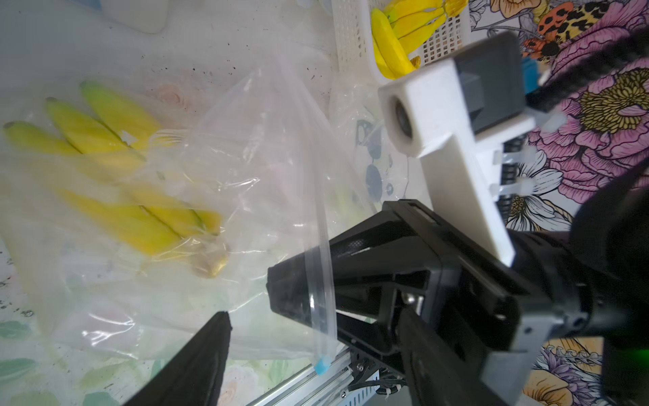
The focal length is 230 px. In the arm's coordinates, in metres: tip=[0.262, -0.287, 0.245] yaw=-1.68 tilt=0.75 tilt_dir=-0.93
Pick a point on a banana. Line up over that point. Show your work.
Banana: pixel (140, 225)
Going straight down, the gripper lands at: (281, 295)
Offset right in the picture ≈ -0.072 m
Offset up in the picture ≈ 0.023 m
Picture right, in the arm's axes = (cos(yaw), sin(yaw)) = (cos(-1.68), sin(-1.68)) = (-0.109, -0.994)
Picture up, in the arm's axes = (-sin(yaw), cos(yaw)) = (0.994, -0.109)
Move = offset right × picture right + offset up × picture up = -0.072 × (-0.109, -0.994) + 0.023 × (0.994, -0.109) = (0.031, 0.069) m
Goal = tip + move = (0.262, -0.287) + (0.031, 0.069) = (0.293, -0.218) m
Distance to move = √(0.031² + 0.069²) = 0.076 m
Lined up before moving (within 0.02 m)? 0.076 ≥ 0.02, so no
